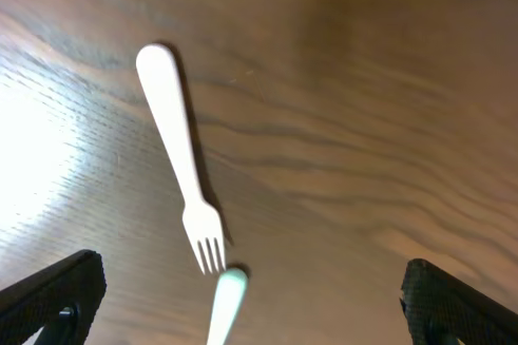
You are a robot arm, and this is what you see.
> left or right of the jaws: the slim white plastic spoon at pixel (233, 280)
Left.
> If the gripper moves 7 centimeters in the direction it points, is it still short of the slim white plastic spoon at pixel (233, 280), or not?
Yes.
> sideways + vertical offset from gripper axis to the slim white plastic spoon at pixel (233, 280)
1.3 centimeters to the left, 12.7 centimeters down.
